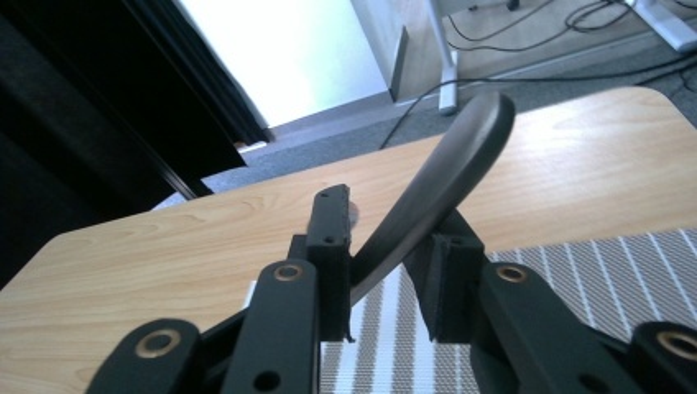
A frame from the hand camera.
- Please tell me the depth of the spot at pixel (18, 68) as seen from the camera.
1. 119.1 cm 2. 65.2 cm
- 1
- I want the one farther from the camera, the spot at pixel (597, 173) or the spot at pixel (587, 32).
1. the spot at pixel (587, 32) 2. the spot at pixel (597, 173)
- 1
- Is the spot at pixel (107, 27) more distant from the camera than 240 cm?
1. No 2. Yes
- 1
